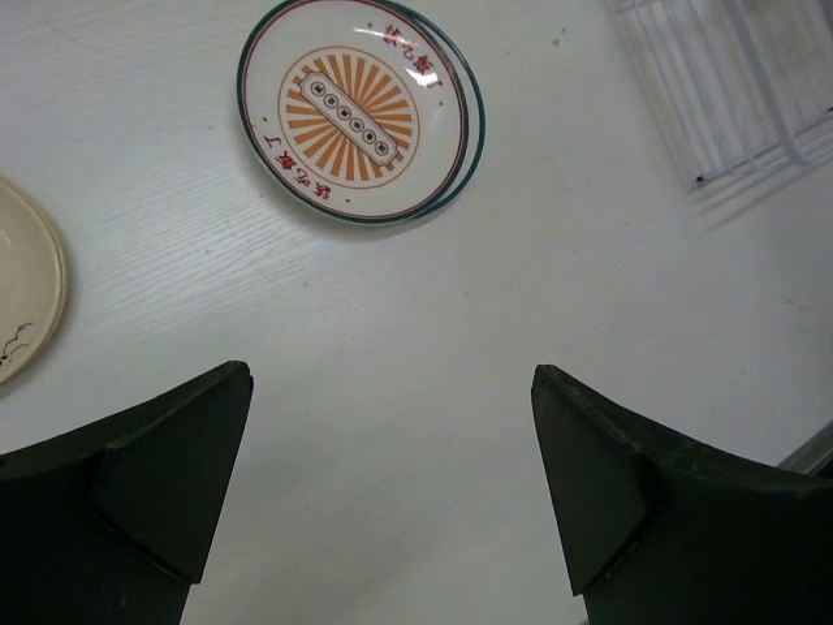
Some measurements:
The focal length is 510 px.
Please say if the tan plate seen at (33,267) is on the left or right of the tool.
Easy: left.
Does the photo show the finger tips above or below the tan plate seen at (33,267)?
The finger tips appear below the tan plate seen at (33,267) in the photo.
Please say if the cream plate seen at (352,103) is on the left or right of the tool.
Easy: left.
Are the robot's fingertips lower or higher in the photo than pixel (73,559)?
In the photo, the robot's fingertips appear higher than pixel (73,559).
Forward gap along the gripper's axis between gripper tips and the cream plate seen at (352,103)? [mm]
Still 297 mm.
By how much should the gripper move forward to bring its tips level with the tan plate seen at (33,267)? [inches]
5.9 in in the pointing direction.
